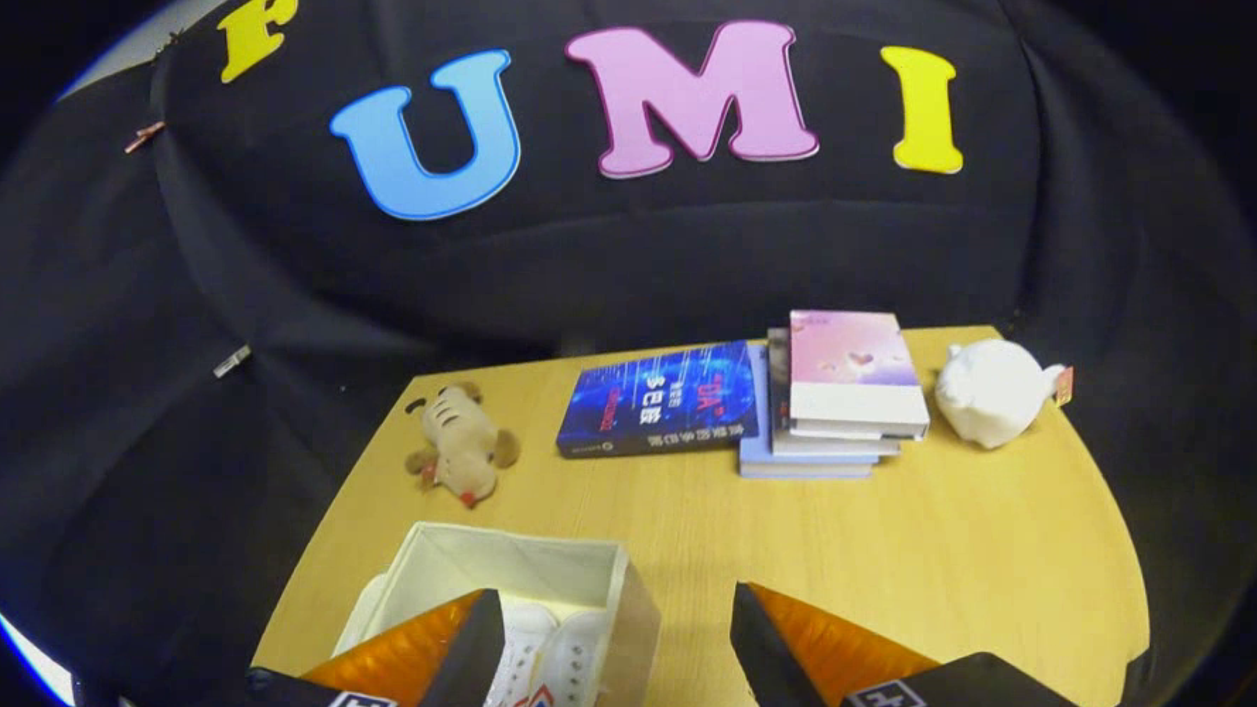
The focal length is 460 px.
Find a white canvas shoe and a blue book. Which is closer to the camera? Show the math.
White canvas shoe: pixel (553, 690), depth: about 36.2 cm
Blue book: pixel (672, 400), depth: about 59.4 cm
Compare the depths: 36.2 < 59.4
Closer to the camera: white canvas shoe
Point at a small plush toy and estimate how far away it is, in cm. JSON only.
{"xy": [471, 450], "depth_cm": 61.9}
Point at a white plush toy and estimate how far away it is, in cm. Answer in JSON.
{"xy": [993, 386], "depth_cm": 42.2}
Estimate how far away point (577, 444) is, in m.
0.601
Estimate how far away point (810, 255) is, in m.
0.713
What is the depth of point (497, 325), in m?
0.860
